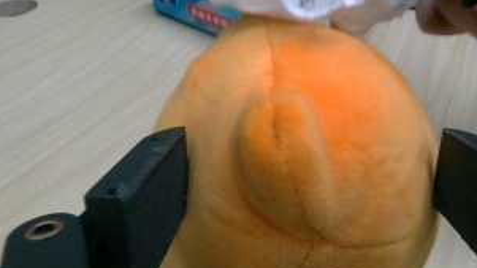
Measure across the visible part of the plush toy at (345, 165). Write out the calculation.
Real size: about 6.6 cm
Opposite edges: (190, 165), (433, 165)
Size in the image = 433 - 190 = 243 px
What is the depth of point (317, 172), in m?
0.08
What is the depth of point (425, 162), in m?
0.09
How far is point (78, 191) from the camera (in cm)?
21.3
